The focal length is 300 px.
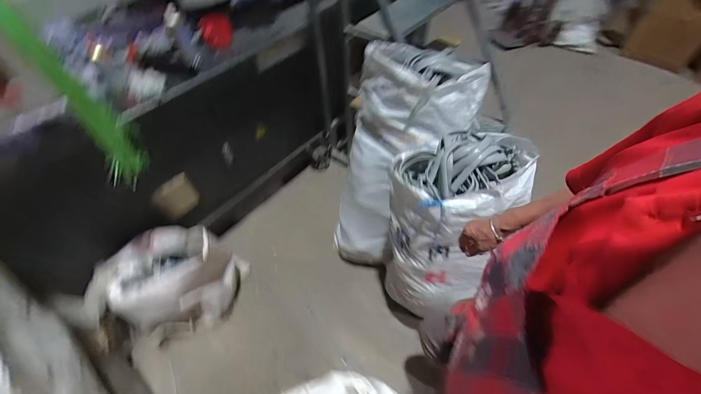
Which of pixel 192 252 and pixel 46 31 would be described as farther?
pixel 46 31

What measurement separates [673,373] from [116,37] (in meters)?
2.07

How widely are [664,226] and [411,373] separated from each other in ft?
3.84

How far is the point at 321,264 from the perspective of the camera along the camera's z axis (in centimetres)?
156.4

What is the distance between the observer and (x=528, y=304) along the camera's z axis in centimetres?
21.6

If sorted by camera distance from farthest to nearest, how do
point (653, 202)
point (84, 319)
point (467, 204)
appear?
point (84, 319), point (467, 204), point (653, 202)

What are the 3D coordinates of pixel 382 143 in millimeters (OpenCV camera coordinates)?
(114, -188, 1067)

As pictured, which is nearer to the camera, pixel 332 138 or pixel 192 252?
pixel 192 252

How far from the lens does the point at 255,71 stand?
4.266 feet

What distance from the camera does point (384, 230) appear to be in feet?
4.05

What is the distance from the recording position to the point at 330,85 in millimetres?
1575

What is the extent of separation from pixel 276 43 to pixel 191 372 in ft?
4.20

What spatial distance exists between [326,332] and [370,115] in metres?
0.93

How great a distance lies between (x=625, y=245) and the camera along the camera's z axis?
181 millimetres

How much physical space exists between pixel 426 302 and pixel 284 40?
110.8 centimetres

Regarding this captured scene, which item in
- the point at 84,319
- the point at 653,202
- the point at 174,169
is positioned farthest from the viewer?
the point at 174,169

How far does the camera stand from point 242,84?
128.4 cm

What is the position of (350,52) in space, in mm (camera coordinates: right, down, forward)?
(-1, -644, 1347)

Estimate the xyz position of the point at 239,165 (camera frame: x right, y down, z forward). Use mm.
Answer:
(-564, -163, 1540)

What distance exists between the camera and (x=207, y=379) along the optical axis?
1.10m

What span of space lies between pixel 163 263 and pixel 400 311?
98.8cm

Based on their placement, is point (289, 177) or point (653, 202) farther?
point (289, 177)

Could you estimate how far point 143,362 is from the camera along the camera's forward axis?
1.24 metres
